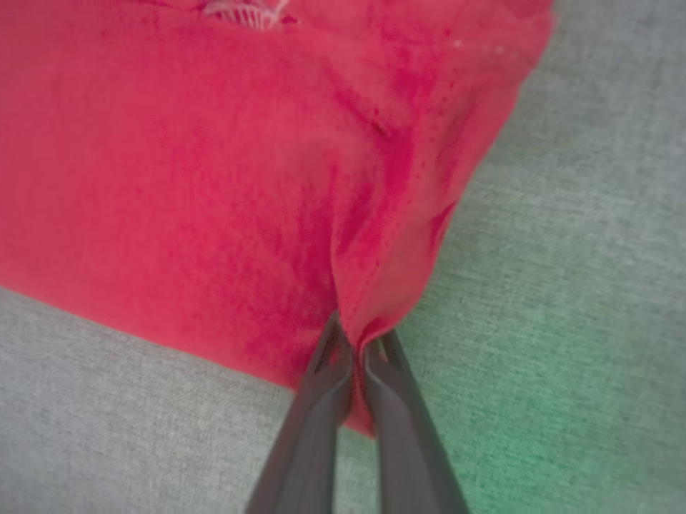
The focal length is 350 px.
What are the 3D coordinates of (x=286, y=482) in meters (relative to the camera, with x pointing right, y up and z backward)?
(-0.009, -0.035, -0.054)

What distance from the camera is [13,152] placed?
0.105m

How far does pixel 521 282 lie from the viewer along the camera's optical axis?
91 millimetres

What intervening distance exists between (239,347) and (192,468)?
51mm

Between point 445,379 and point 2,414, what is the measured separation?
0.162 meters

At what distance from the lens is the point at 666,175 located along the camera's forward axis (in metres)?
0.084

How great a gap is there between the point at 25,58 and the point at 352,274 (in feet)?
0.385

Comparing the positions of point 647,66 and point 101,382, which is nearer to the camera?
point 647,66

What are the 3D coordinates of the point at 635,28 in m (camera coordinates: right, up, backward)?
(0.075, 0.059, -0.084)

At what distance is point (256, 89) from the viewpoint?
0.090m

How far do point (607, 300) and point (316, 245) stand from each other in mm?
77

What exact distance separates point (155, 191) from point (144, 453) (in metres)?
0.088

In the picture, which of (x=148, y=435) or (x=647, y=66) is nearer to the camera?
(x=647, y=66)

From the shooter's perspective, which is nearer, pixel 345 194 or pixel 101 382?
pixel 345 194

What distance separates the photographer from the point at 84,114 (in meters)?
0.100

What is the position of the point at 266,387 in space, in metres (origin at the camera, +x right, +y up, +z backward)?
(-0.023, -0.039, -0.105)

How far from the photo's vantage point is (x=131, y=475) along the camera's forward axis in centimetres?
12.0

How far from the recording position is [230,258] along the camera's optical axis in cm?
9.6

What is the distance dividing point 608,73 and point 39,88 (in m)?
0.159

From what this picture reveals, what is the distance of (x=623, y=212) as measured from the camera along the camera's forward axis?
3.39 inches

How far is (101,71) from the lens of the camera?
0.097 m
